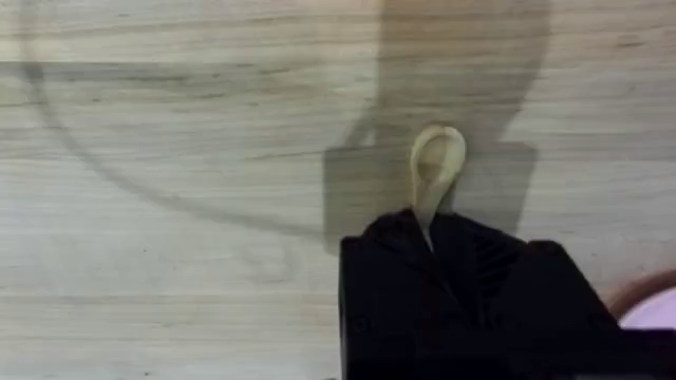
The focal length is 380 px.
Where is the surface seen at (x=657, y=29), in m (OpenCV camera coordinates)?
(0.135, -0.069, 0.161)

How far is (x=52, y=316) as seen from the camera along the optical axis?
23.6cm

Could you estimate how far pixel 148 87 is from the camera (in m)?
0.17

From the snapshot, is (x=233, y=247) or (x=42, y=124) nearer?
(x=42, y=124)

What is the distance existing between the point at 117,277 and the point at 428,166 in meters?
0.19

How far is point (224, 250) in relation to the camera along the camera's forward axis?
0.702 ft

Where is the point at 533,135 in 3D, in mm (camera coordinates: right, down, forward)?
(95, -28, 184)

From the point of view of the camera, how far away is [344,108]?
175 millimetres

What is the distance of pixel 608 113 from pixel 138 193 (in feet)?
0.76

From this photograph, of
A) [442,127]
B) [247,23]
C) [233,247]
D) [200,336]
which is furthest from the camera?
[200,336]

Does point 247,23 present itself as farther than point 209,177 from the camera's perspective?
No

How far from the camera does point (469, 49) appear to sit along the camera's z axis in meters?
0.16

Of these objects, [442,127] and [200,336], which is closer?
[442,127]

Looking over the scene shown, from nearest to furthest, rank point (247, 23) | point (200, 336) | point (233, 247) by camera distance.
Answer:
point (247, 23)
point (233, 247)
point (200, 336)

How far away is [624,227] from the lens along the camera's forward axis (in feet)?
0.70

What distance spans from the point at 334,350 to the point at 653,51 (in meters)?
0.24

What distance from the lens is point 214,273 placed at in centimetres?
22.2

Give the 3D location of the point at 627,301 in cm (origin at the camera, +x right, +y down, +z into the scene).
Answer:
(18.1, 6.7, 23.8)

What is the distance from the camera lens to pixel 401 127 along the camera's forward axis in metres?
0.18

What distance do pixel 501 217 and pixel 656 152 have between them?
0.08 meters

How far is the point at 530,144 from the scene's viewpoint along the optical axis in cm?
18.6

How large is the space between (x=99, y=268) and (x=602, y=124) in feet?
0.90

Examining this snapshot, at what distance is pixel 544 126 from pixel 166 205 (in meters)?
0.19
